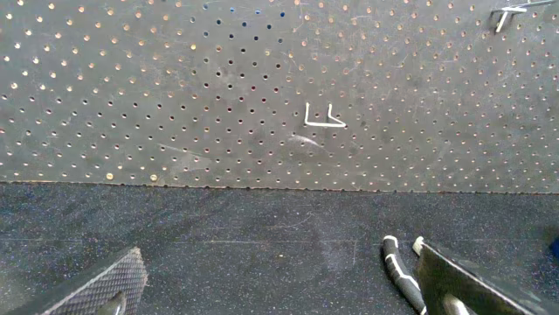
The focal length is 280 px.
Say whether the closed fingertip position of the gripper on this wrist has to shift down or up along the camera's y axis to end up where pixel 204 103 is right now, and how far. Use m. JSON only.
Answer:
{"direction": "up", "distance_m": 0.098}

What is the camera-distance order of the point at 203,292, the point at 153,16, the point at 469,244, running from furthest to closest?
the point at 469,244 → the point at 153,16 → the point at 203,292

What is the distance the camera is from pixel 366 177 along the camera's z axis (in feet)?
1.27

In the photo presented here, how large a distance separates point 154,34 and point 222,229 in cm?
21.4

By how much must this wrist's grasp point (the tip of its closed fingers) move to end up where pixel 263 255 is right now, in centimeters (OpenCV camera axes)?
(-1.0, 6.2, 18.7)

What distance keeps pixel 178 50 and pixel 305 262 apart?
0.829ft

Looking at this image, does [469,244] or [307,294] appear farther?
[469,244]

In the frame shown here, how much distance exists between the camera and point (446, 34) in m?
0.31

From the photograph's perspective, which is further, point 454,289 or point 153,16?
point 153,16

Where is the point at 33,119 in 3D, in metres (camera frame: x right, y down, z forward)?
(-0.264, -0.043, 0.309)

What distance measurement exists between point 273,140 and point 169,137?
0.409 ft

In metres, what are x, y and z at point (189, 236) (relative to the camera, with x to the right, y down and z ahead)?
(-0.088, 0.082, 0.295)

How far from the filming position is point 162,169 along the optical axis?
35.1cm

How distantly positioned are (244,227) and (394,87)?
23.9 cm

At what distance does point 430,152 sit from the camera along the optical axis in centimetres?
37.9

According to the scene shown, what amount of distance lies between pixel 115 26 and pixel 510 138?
50.2cm

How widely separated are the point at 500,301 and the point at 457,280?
1.2cm

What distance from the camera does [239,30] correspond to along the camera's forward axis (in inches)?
11.50

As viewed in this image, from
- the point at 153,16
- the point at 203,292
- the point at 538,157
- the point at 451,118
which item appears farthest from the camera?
the point at 538,157

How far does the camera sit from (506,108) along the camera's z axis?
362mm

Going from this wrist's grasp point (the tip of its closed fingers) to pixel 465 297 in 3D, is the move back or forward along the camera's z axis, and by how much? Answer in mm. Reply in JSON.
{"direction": "back", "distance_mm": 24}

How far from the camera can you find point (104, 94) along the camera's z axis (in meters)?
0.31

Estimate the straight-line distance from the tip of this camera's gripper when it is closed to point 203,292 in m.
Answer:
0.18

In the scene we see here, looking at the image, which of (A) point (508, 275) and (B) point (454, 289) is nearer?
(B) point (454, 289)

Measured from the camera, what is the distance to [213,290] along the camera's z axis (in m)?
0.25

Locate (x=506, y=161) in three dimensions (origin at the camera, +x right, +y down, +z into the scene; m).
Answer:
(0.331, 0.005, 0.399)

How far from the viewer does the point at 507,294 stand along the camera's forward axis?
0.07 m
